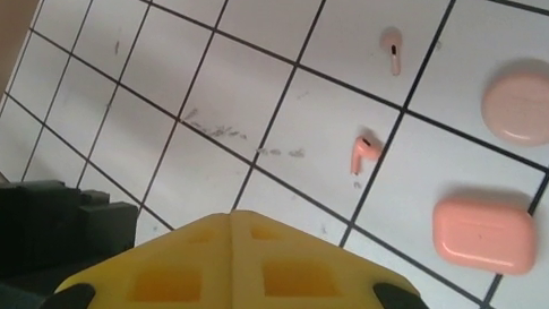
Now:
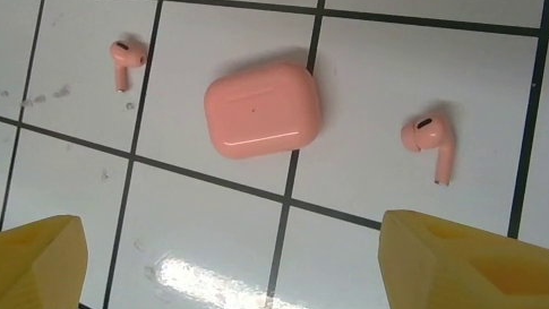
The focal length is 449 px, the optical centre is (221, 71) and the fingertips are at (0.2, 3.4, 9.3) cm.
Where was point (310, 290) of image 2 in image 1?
out of view
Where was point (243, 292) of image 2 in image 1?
out of view
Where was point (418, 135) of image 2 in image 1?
out of view
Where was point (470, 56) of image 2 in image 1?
out of view
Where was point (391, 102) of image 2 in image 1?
out of view
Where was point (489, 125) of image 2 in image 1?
out of view
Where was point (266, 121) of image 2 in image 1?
[489, 248]
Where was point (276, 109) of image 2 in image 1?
[501, 243]
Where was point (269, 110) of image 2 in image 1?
[495, 241]
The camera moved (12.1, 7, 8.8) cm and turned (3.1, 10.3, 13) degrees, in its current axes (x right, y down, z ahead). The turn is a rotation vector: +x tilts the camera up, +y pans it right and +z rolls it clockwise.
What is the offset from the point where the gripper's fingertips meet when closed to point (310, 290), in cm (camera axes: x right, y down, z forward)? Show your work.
Match in image 1: out of view, so can't triangulate
Depth by eye ≈ 22.3 cm
Right of the camera = (x - centre x) * depth / focal length = (310 - 221) * 22.3 / 449 = 4.4 cm
Down from the camera = (y - centre y) * depth / focal length = (290 - 71) * 22.3 / 449 = 10.9 cm
Offset = (right, down, depth) - fingertips = (4.4, 10.9, 22.3) - (0.2, 3.4, 9.3) = (4.2, 7.5, 13.0) cm
If I closed now, would that point be between the fingertips? no
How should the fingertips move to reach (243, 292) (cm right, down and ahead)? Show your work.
Match in image 1: out of view, so can't triangulate
Depth by eye ≈ 23.7 cm
Right of the camera = (x - centre x) * depth / focal length = (243 - 221) * 23.7 / 449 = 1.2 cm
Down from the camera = (y - centre y) * depth / focal length = (292 - 71) * 23.7 / 449 = 11.7 cm
Offset = (right, down, depth) - fingertips = (1.2, 11.7, 23.7) - (0.2, 3.4, 9.3) = (1.0, 8.3, 14.4) cm
If I closed now, would that point be between the fingertips? no
